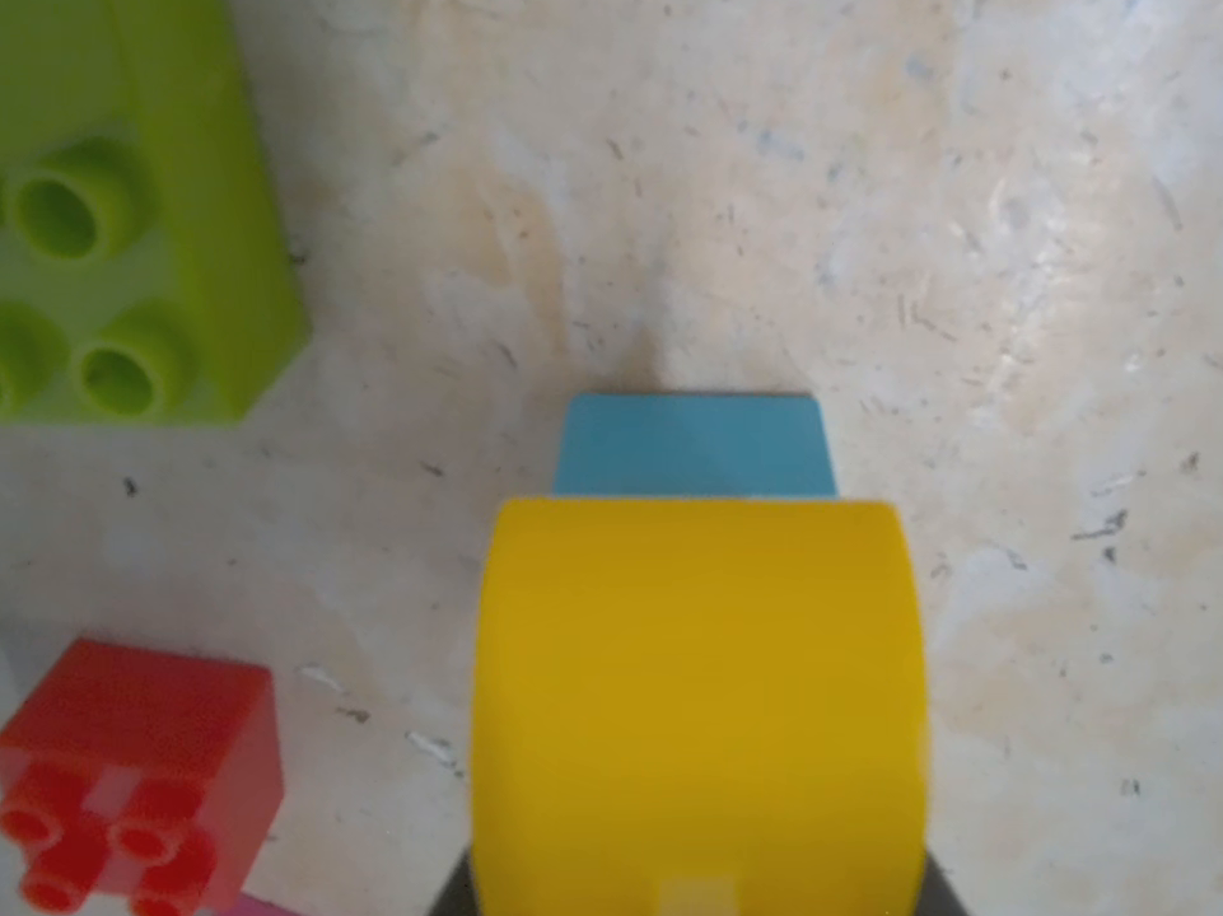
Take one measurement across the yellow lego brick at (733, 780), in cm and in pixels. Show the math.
Actual span ≈ 3.4 cm
Edges: (471, 780), (925, 780)
Apparent span = 925 − 471 = 454 px
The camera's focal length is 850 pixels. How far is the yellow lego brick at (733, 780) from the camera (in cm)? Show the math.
Distance = focal length × actual span ÷ apparent span = 850 × 3.4 ÷ 454 = 6.4 cm
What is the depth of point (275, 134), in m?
0.092
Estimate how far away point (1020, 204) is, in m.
0.093
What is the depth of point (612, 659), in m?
0.063
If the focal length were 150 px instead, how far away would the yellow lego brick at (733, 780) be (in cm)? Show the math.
Distance = focal length × actual span ÷ apparent span = 150 × 3.4 ÷ 454 = 1.1 cm
